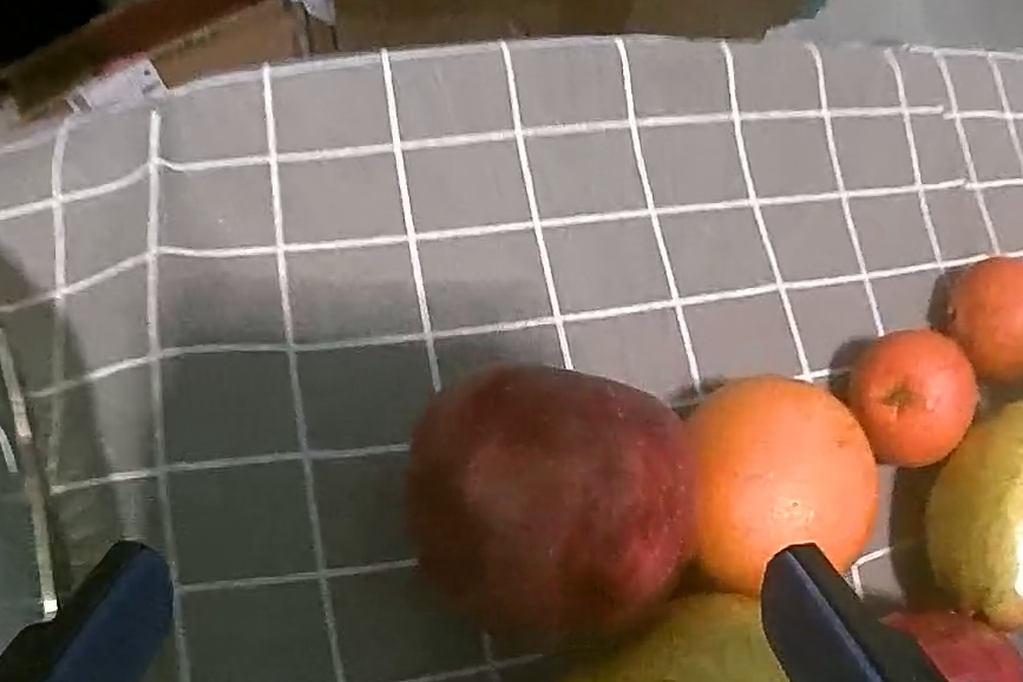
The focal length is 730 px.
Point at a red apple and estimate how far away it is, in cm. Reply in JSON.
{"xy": [549, 482], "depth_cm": 13.5}
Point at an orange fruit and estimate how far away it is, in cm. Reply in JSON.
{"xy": [785, 460], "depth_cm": 16.1}
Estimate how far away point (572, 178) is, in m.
0.23
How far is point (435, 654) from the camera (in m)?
0.18
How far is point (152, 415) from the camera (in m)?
0.19
